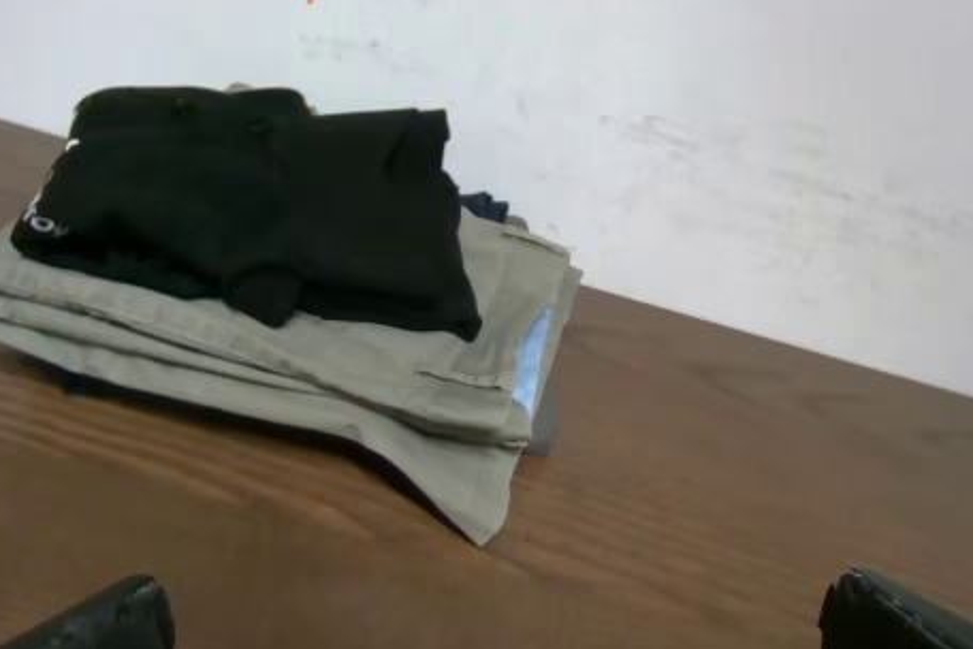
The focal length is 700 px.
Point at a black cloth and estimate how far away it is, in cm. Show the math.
Pixel: (227, 195)
Endpoints: (42, 192), (457, 219)
Span in the image = sqrt((457 - 42)^2 + (219 - 192)^2) = 416 px
Physical span ≈ 20.2 cm
Distance = focal length * physical span / span in the image = 700 * 20.2 / 416 = 34.0 cm
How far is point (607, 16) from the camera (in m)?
0.496
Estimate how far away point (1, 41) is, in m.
0.538
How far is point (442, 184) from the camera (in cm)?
41.1
